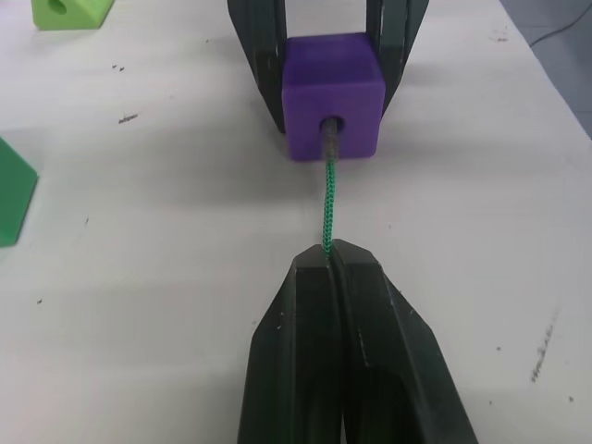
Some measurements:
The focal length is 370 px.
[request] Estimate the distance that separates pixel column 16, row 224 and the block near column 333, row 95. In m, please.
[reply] 0.107
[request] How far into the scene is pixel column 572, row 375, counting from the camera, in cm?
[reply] 8.5
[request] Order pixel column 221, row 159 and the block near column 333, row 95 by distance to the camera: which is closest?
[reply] block near column 333, row 95
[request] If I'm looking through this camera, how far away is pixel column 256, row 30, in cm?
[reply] 11.0
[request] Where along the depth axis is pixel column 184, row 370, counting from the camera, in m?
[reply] 0.091
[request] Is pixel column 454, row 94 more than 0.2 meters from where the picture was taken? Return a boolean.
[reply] False
